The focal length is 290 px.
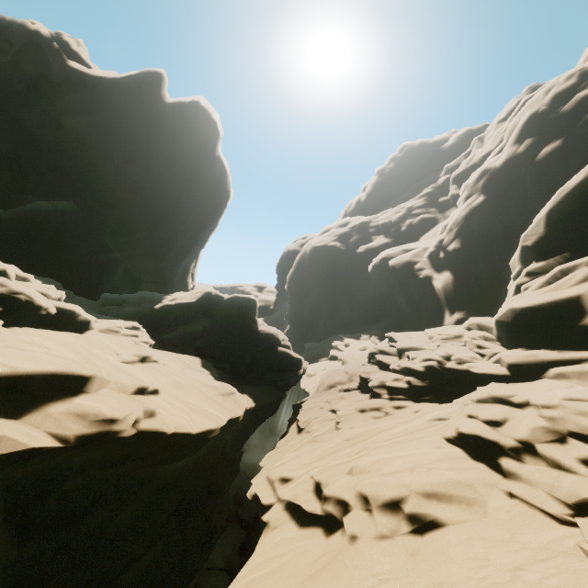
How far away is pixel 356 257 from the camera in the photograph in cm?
5544

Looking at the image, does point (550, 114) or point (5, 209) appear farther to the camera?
point (550, 114)

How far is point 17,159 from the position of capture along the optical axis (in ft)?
82.9

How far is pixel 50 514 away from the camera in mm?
6555

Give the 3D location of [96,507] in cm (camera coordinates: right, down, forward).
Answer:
(-503, 543, 747)

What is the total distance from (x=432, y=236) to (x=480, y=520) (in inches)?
1798

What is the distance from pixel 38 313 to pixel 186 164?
25.5 metres

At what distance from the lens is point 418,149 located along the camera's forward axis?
7862cm

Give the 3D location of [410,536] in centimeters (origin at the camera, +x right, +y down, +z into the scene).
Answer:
(229, 478, 580)

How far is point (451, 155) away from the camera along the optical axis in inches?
2717

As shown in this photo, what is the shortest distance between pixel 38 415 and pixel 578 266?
16502 millimetres

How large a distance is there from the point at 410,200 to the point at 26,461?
220ft

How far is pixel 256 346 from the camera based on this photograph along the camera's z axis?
19.5m

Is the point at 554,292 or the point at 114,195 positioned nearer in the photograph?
the point at 554,292

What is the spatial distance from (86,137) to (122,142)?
10.2 feet

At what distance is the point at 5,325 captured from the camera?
8195mm

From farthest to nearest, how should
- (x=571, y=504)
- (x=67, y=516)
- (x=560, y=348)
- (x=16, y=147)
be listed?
(x=16, y=147), (x=560, y=348), (x=67, y=516), (x=571, y=504)

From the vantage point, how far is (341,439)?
10664 millimetres

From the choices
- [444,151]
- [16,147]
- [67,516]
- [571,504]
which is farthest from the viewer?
[444,151]

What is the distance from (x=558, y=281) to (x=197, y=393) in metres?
14.4

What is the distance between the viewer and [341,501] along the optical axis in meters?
7.14

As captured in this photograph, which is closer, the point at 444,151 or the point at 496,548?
the point at 496,548

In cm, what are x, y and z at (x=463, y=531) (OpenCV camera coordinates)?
(323, 453, 560)
